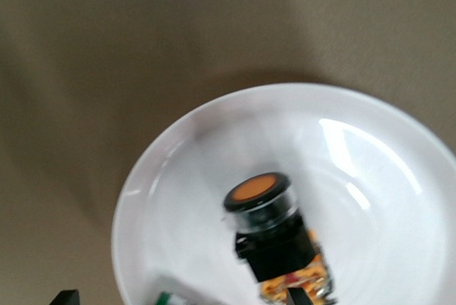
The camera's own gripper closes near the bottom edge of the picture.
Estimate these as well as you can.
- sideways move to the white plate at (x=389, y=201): 10.4 cm right
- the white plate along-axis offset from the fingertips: 1.6 cm
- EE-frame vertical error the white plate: 4.1 cm up
